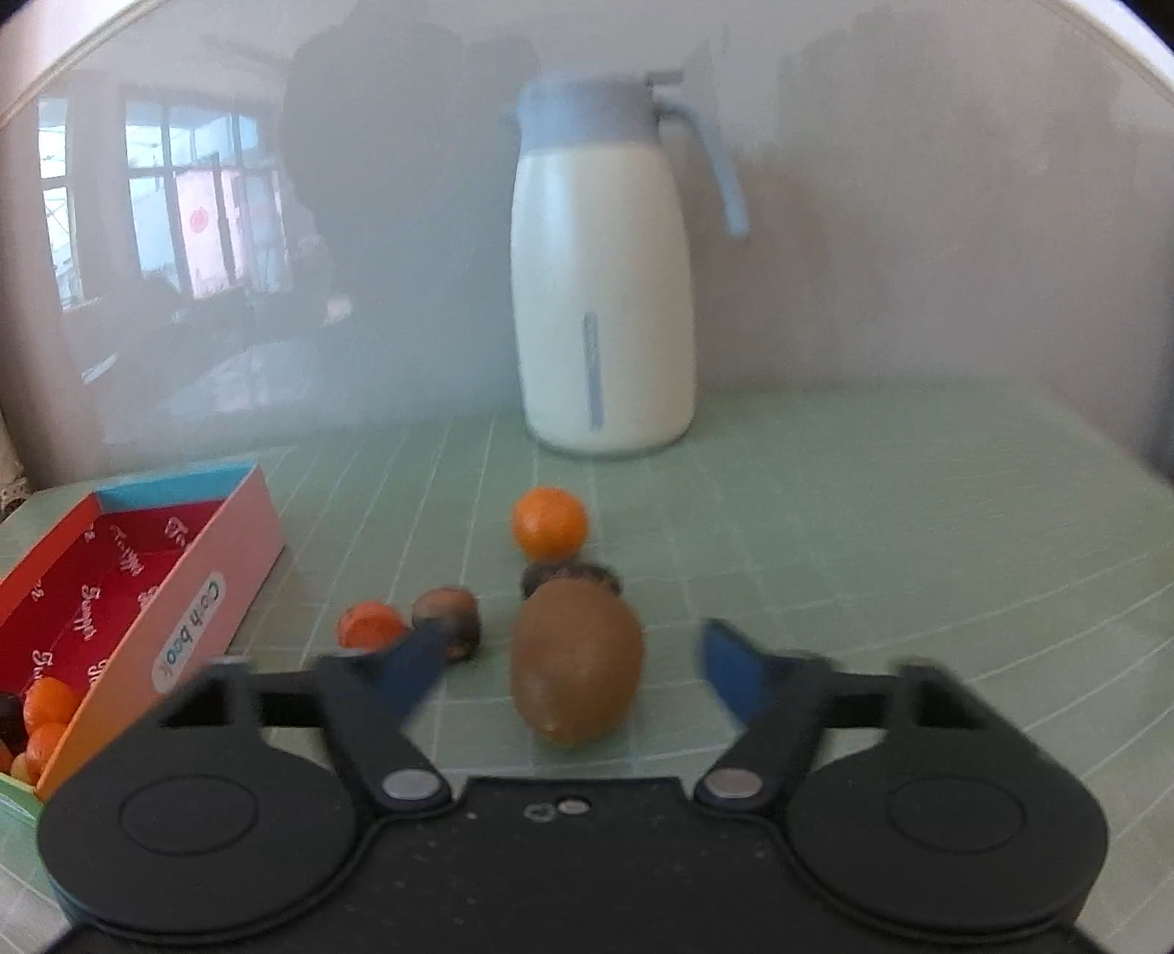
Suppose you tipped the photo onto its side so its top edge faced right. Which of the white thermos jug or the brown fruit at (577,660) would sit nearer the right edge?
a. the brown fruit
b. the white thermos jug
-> b. the white thermos jug
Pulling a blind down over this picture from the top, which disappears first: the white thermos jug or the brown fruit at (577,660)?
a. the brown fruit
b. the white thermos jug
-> b. the white thermos jug
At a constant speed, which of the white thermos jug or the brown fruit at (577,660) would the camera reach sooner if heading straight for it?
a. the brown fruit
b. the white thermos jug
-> a. the brown fruit
